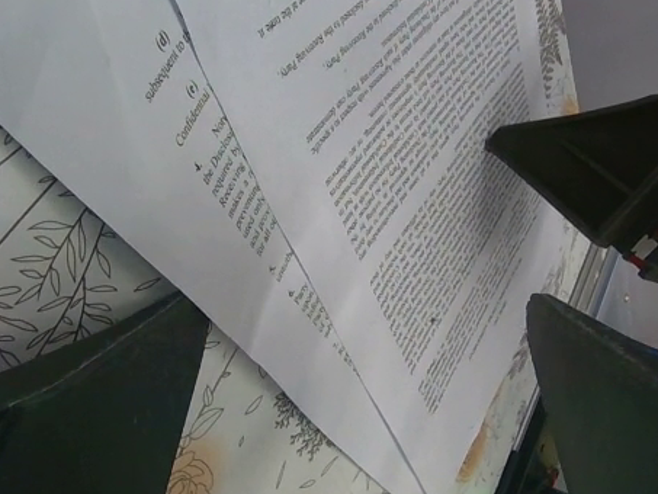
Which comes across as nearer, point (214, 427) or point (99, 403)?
point (99, 403)

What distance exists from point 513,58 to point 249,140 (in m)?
0.18

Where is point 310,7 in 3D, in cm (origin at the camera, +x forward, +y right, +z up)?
(16.8, -0.5, 7.1)

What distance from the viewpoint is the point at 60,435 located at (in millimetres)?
84

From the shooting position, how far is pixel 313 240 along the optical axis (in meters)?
0.18

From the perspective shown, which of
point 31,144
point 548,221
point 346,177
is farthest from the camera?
point 548,221

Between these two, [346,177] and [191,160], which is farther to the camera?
[346,177]

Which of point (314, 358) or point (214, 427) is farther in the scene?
point (314, 358)

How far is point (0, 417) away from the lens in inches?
2.87

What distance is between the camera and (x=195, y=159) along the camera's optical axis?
0.15 m

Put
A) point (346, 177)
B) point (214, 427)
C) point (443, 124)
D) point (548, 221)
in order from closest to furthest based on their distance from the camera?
point (214, 427) < point (346, 177) < point (443, 124) < point (548, 221)

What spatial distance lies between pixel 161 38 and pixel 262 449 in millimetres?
124

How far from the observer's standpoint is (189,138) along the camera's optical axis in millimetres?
144

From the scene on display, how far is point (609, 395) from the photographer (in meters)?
0.10

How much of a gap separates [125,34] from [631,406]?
0.407 feet

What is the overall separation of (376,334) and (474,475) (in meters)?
0.16

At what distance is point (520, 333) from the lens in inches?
13.90

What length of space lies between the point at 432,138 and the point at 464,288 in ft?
0.27

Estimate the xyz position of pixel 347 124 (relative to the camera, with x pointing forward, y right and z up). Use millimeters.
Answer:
(190, 6, 41)

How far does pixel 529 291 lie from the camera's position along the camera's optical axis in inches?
13.92

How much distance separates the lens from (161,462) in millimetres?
124

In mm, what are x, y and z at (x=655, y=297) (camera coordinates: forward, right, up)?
(574, 343, -53)
